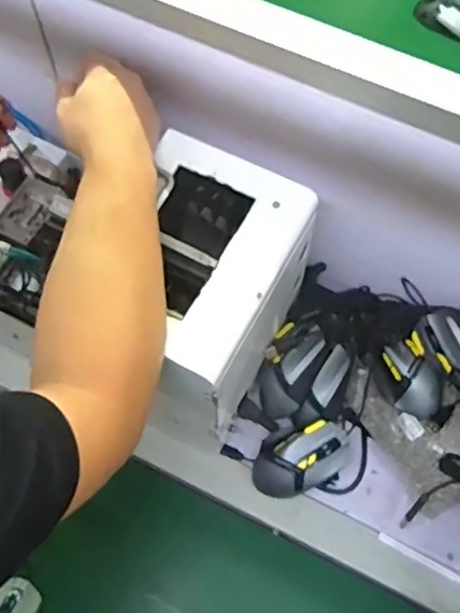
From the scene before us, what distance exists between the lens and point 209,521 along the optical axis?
99.3 cm

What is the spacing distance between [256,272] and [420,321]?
8.98 inches

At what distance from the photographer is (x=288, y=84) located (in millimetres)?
702

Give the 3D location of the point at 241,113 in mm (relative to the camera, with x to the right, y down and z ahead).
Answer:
(13, -216, 725)

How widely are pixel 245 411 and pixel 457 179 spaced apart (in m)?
0.361

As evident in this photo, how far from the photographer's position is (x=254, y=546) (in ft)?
3.153

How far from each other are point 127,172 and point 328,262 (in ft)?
1.079

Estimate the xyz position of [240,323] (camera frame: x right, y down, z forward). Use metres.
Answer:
(0.009, 0.015, 0.566)

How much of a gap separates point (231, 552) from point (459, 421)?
0.433m

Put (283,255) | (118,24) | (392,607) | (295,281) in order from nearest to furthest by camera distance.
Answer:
(283,255)
(118,24)
(295,281)
(392,607)

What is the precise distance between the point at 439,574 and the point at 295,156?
51.3 cm

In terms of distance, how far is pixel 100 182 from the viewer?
53.9 centimetres

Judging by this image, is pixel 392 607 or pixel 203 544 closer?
pixel 392 607

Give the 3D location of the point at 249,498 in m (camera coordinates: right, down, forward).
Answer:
(0.024, 0.233, 0.766)

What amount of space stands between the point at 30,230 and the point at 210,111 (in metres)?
0.238

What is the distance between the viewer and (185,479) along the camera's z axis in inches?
30.31

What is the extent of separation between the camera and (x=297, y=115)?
71.8 cm

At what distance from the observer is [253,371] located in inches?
29.56

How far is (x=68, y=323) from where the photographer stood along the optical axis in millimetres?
491

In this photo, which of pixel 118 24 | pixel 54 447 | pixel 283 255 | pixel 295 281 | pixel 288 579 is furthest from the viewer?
pixel 288 579

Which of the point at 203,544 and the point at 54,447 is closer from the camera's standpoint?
the point at 54,447

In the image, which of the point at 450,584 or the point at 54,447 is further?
the point at 450,584

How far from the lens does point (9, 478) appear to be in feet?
1.217
